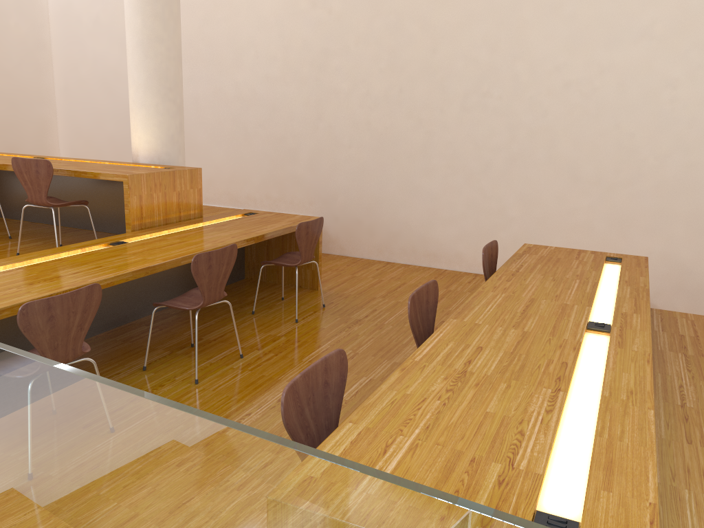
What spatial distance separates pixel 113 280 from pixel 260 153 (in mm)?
3748

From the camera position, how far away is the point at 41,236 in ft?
16.4

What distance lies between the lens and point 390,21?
222 inches

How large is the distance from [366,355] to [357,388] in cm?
47

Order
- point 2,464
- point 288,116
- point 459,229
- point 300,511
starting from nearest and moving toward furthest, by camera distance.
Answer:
point 300,511 → point 2,464 → point 459,229 → point 288,116

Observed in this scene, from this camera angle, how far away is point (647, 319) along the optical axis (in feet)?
8.45

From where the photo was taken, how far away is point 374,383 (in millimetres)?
3292

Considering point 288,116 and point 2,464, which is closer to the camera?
point 2,464

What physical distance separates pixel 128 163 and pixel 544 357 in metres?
3.81

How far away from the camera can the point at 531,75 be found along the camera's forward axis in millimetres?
5212

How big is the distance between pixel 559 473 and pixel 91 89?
24.2ft

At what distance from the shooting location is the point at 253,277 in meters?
5.28

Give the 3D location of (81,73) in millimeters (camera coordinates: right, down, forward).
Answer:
(-3260, -2299, 7346)

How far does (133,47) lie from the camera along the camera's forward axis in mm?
4769

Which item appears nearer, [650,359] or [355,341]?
[650,359]

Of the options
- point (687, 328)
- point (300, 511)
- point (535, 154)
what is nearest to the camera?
point (300, 511)

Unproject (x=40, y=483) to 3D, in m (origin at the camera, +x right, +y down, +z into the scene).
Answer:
(-0.84, 0.59, 1.65)

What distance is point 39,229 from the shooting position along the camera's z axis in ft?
17.2

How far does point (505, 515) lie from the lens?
39.1 inches

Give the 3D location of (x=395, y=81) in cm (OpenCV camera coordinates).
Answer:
(41, -171, 573)

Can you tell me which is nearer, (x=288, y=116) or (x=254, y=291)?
(x=254, y=291)

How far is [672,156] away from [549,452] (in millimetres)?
4189

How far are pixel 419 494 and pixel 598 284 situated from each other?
2.40 metres
